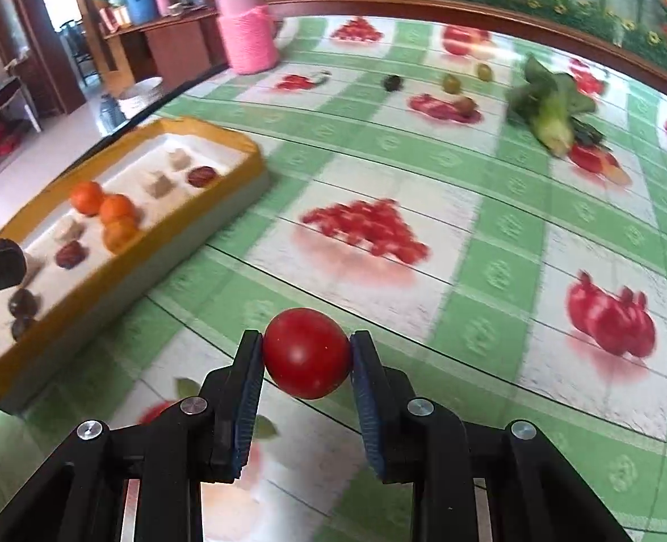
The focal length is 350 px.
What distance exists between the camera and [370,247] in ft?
0.773

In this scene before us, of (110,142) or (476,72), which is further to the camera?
(476,72)

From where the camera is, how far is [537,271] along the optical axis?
0.700ft

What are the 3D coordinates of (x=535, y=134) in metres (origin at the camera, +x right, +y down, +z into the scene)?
(0.225, -0.144, 0.315)

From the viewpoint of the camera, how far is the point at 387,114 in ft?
1.133

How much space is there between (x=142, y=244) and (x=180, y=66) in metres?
1.617

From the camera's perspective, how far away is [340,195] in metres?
0.270

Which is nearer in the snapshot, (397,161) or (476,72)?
(397,161)

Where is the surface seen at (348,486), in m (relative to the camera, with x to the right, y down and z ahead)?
(0.010, 0.105, 0.147)

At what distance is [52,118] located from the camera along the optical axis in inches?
103.81

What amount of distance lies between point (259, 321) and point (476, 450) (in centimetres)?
16.1

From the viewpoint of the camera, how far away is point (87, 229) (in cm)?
27.3

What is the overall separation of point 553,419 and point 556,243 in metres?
0.134

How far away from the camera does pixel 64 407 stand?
168mm

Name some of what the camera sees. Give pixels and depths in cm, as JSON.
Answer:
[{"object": "red fruit", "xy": [306, 354], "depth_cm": 10.3}]

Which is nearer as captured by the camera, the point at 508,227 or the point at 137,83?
the point at 508,227

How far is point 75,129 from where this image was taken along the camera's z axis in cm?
228.1

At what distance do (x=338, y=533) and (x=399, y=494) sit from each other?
35 mm
